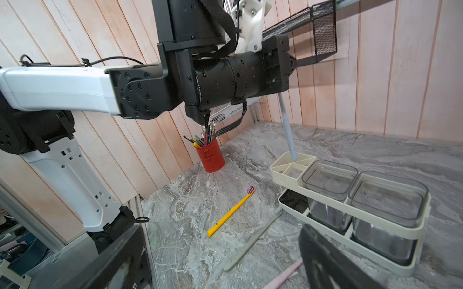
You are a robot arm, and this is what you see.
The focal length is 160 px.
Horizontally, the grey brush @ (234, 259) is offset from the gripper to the right.
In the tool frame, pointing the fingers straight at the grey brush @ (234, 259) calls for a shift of 1 inch to the right and 11 inches down.
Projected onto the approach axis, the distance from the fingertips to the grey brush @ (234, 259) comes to 6 inches.
